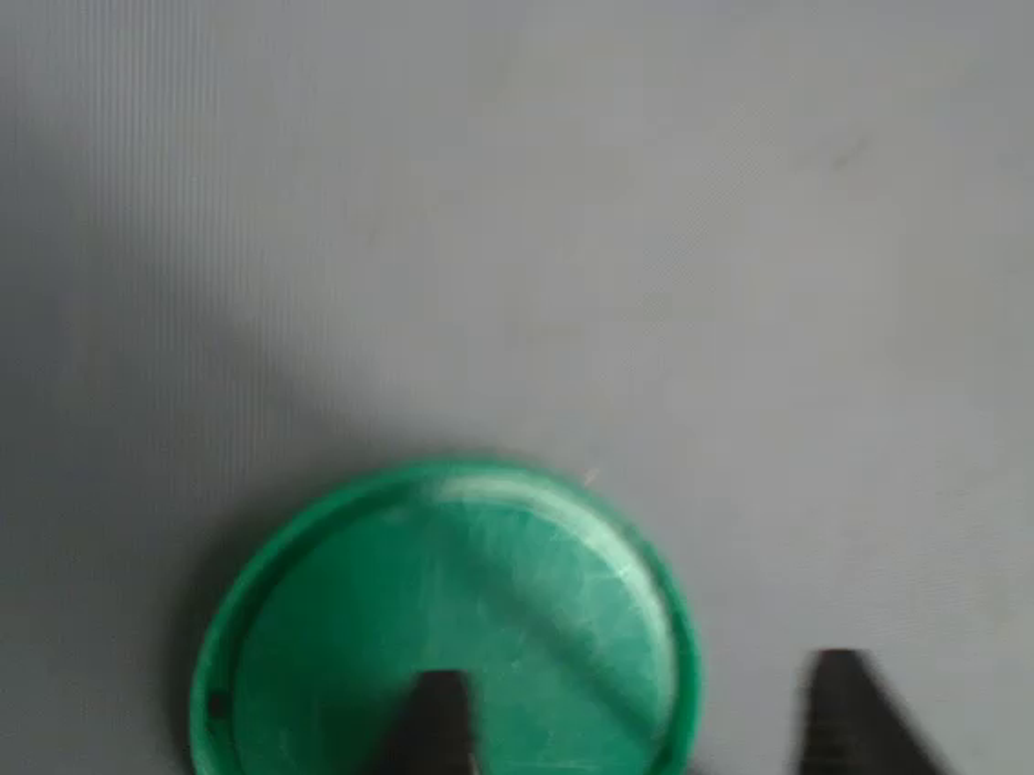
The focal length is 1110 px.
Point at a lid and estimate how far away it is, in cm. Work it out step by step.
Pixel: (488, 571)
Edge pixels: (198, 666), (697, 670)
Span in pixels = √((697 − 198)² + (670 − 666)²) = 499 px
Actual span ≈ 8.6 cm
Depth = focal length × actual span ÷ span in pixels = 1110 × 8.6 ÷ 499 = 19.1 cm
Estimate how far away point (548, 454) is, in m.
0.19
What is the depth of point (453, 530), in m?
0.19
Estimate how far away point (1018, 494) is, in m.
0.21
